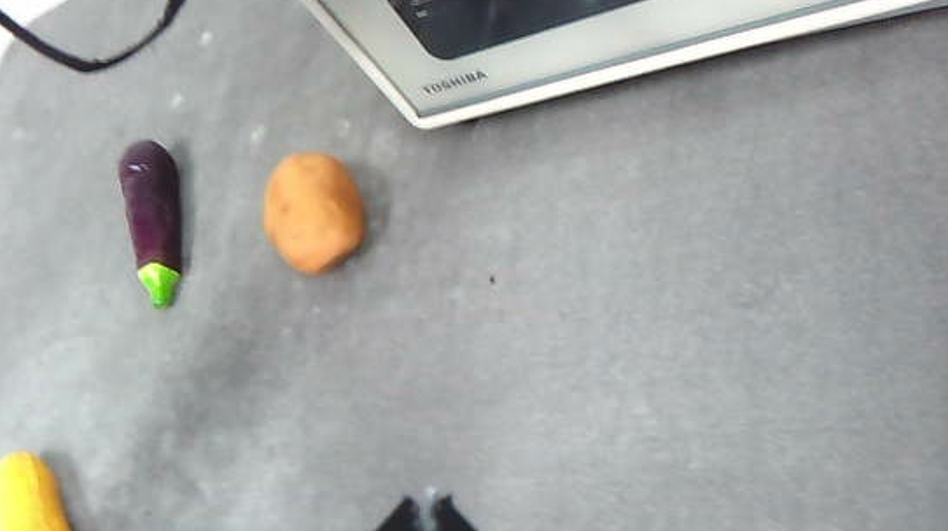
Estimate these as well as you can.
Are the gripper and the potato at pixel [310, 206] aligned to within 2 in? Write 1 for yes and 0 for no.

0

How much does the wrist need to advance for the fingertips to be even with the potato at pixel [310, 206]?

14.5 in.

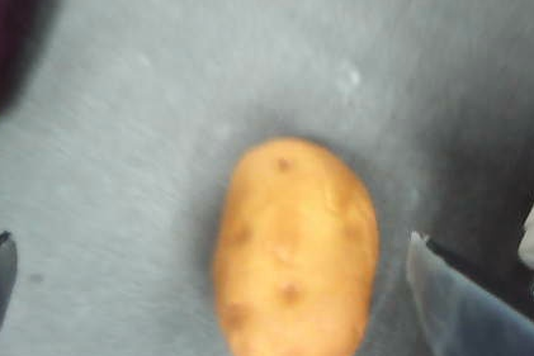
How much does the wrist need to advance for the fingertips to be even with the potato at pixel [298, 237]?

2.4 in.

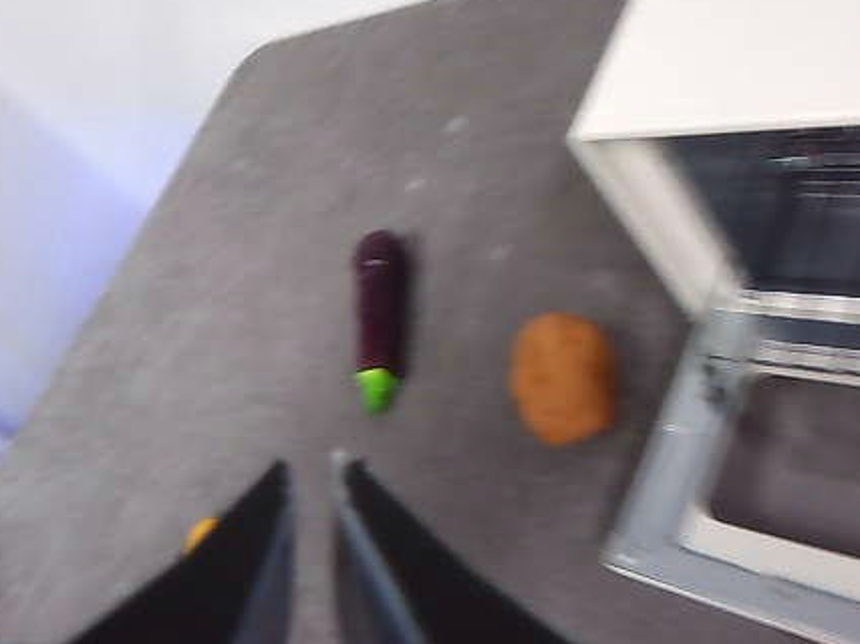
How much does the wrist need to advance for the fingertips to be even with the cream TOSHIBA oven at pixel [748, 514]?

11.6 in.

